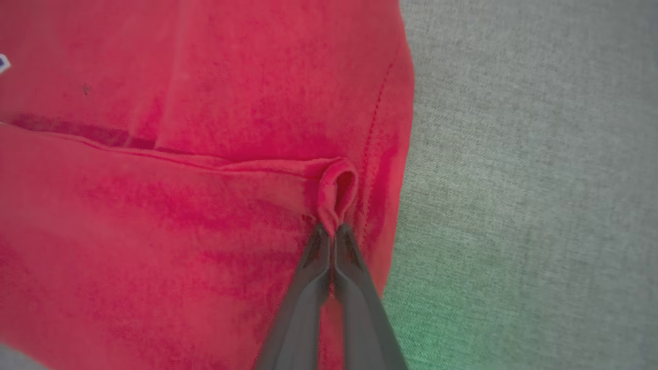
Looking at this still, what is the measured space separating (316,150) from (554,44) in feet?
0.411

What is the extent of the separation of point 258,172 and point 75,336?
0.106m

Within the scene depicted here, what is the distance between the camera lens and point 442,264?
0.330ft

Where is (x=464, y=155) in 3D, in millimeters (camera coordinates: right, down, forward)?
(57, -12, 106)

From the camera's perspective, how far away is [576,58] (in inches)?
4.52

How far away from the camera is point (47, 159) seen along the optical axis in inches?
4.24

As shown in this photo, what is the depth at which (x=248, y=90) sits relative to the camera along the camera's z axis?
0.108 m

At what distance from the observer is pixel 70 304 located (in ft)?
0.338

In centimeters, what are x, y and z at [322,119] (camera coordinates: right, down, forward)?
(-0.3, -2.7, 10.6)

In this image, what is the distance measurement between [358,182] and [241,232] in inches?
1.99

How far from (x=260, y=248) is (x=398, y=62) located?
3.77 inches

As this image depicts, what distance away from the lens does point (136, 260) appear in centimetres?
10.3

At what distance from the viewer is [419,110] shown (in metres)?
0.110

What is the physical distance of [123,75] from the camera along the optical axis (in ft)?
0.365

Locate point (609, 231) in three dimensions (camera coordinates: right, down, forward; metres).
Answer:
(0.118, 0.020, 0.101)

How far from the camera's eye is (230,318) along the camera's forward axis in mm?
99

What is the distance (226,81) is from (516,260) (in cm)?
14.1

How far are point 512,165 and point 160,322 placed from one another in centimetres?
15.9
